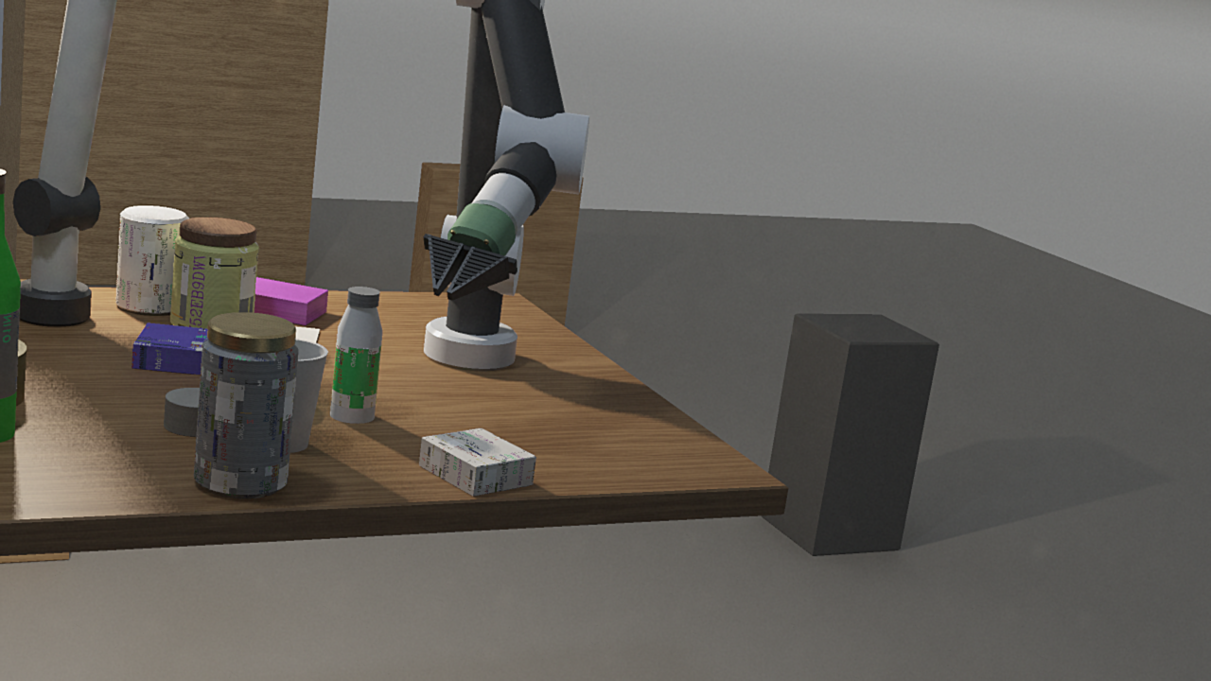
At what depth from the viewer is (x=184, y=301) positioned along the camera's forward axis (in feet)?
5.852

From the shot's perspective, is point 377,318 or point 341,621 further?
point 341,621

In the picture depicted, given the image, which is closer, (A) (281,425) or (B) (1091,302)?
(A) (281,425)

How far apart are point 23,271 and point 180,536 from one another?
140.29 inches

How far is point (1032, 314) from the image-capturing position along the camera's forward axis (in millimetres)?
5980

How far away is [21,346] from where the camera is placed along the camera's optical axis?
5.011 ft

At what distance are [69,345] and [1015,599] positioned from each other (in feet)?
7.332

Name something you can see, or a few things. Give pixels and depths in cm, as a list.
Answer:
- box (169, 349): 165.7 cm
- jar (246, 405): 134.3 cm

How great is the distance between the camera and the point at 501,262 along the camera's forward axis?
4.940 feet

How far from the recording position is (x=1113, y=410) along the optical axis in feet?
15.954

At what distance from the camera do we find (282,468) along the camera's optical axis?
138.4 cm

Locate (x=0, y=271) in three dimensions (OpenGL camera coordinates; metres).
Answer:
(-0.505, 0.057, -1.382)

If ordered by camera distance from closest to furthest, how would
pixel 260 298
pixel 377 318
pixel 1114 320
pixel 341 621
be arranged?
pixel 377 318 < pixel 260 298 < pixel 341 621 < pixel 1114 320

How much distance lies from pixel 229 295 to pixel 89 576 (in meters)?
1.329

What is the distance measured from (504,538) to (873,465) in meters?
0.782

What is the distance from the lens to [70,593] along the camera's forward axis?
284.7 centimetres

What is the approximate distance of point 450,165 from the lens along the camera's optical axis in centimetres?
454.1

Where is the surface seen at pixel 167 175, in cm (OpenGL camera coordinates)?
(-124.8, 47.1, -472.7)
